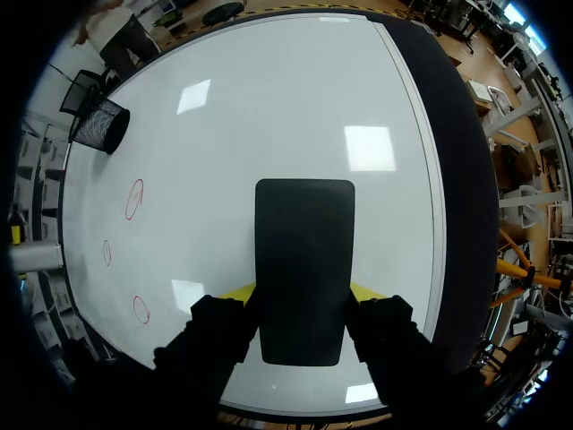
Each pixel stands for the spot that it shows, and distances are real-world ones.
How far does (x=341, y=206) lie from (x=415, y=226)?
105mm

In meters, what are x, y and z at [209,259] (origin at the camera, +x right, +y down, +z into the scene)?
(-0.084, 0.042, 0.161)

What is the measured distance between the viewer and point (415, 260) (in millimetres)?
146

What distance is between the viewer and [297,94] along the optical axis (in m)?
0.159

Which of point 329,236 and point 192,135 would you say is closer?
point 329,236

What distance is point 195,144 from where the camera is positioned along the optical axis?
16.6cm

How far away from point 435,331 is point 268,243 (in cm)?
21.5

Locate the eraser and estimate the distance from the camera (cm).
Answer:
(304, 270), 8.8 cm

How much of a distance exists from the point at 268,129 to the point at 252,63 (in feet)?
0.345

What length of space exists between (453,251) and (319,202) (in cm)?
16.7

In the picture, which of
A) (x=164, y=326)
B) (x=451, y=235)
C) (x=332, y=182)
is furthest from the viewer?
(x=164, y=326)

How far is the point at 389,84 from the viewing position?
0.499 ft

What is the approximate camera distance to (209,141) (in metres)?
0.164

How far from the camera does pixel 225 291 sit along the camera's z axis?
0.524 feet

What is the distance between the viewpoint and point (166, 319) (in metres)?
0.166

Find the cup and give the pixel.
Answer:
[99, 125]

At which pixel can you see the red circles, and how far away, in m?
(135, 200), 0.173 m

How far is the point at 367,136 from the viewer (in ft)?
0.502

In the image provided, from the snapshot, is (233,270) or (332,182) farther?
(233,270)

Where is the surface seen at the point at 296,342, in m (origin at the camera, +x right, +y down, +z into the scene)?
(-0.001, 0.072, 0.089)
